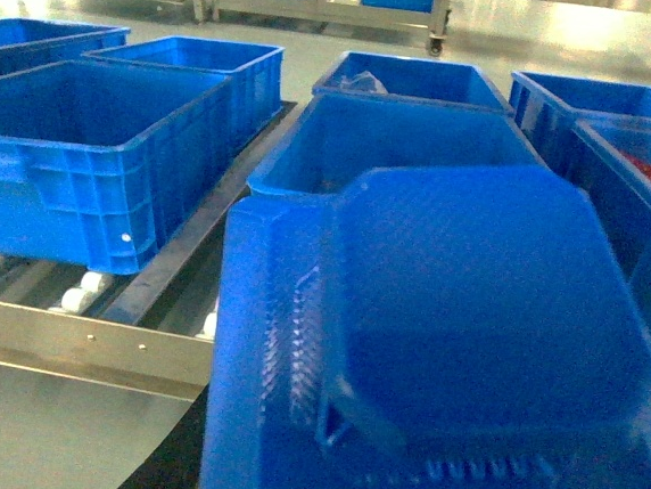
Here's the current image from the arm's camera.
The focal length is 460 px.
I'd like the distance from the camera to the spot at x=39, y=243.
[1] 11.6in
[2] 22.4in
2
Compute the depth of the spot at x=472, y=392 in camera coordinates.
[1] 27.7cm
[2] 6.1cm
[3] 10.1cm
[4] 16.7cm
2
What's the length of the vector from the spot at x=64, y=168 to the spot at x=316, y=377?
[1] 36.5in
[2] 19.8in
2
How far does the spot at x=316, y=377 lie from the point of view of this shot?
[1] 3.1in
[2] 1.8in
1
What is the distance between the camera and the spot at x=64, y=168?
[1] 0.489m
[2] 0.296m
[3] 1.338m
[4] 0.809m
1
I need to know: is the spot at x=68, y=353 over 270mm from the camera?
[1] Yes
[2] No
1
